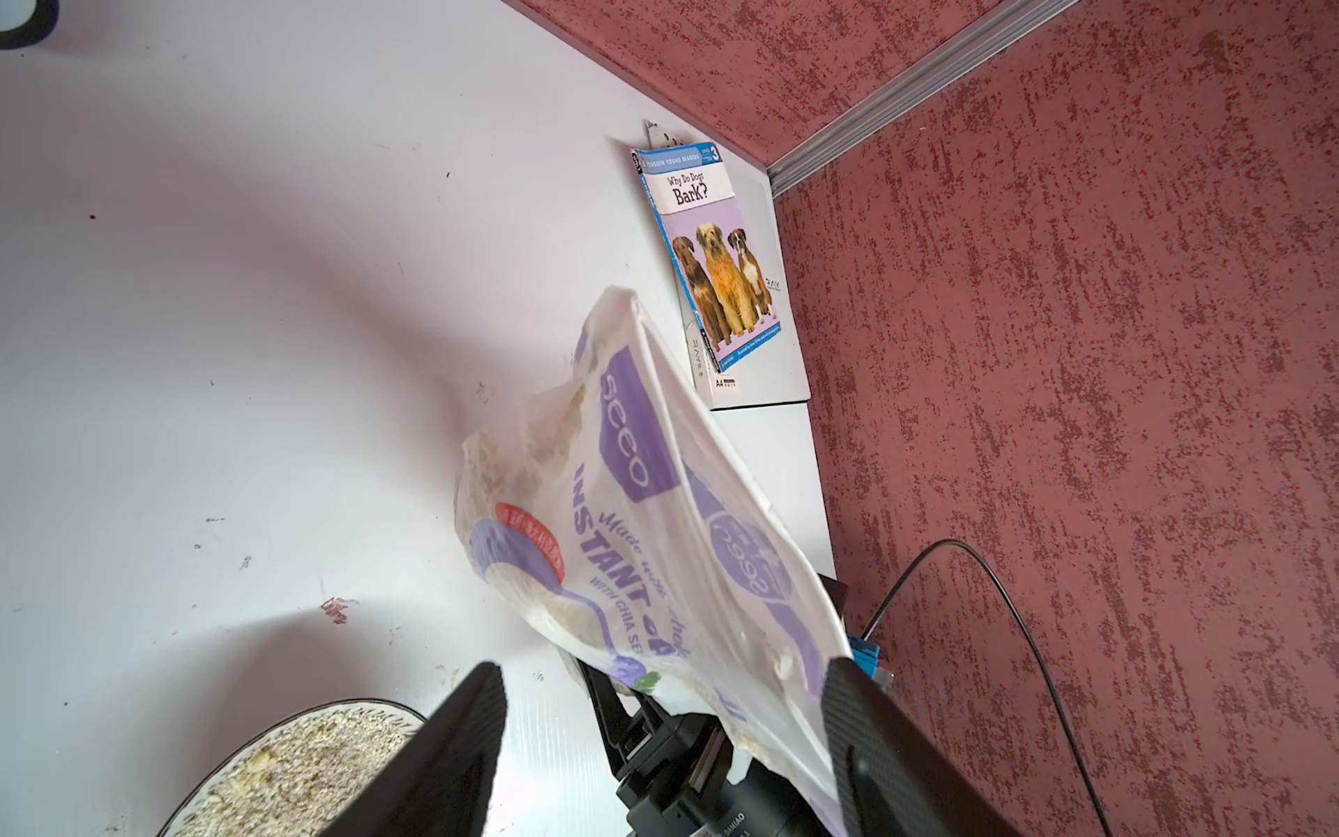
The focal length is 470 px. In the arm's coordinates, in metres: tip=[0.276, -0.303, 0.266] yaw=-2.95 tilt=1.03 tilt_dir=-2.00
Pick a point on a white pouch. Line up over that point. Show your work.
White pouch: pixel (652, 507)
Where the gripper would land: (358, 612)
Offset right in the image ≈ 0.005 m
Offset up in the image ≈ 0.035 m
Image right, in the arm's axes = (cos(yaw), sin(yaw)) = (cos(-2.95), sin(-2.95)) = (-0.982, -0.190)
Image up, in the arm's axes = (-sin(yaw), cos(yaw)) = (0.190, -0.982)
Move = offset right × image right + offset up × image up = 0.005 × (-0.982, -0.190) + 0.035 × (0.190, -0.982) = (0.002, -0.035) m
Target = tip + move = (0.276, -0.303) + (0.002, -0.035) = (0.278, -0.338) m
Distance to move = √(0.002² + (-0.035)²) = 0.035 m
Lined up before the move (within 0.02 m)? 0.035 ≥ 0.02, so no
